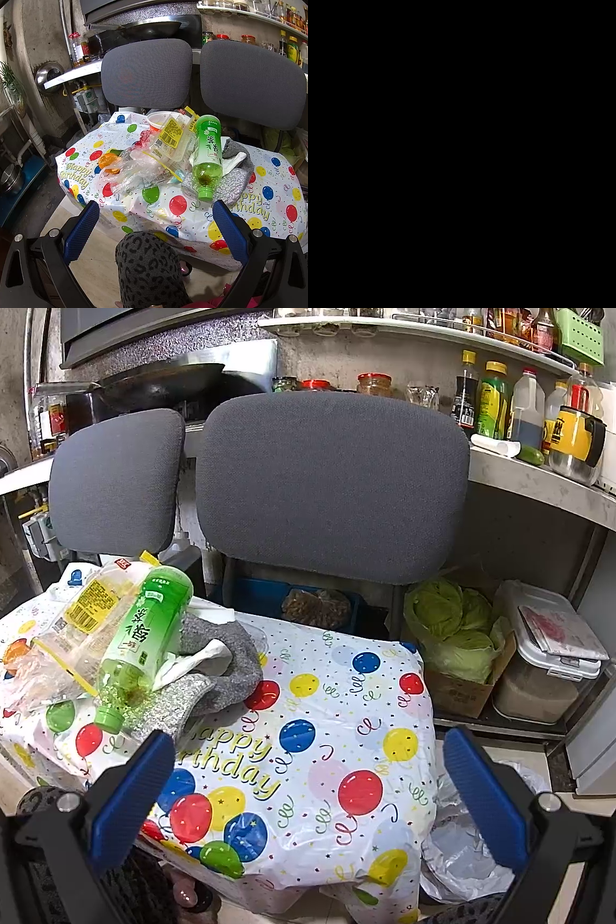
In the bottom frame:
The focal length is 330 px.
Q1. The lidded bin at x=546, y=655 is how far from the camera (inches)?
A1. The camera is 24.3 in from the lidded bin at x=546, y=655.

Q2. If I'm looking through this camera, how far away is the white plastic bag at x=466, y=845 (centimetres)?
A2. The camera is 40.7 cm from the white plastic bag at x=466, y=845.

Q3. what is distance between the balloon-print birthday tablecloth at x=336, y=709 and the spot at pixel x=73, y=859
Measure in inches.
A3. Approximately 13.8 in.

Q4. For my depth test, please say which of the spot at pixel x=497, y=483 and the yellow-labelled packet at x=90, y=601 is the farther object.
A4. The spot at pixel x=497, y=483, I'd say.

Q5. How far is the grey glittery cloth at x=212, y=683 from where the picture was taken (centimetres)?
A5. It's roughly 32.4 cm from the lens.

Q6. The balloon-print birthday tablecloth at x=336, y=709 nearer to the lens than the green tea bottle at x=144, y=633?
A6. No.

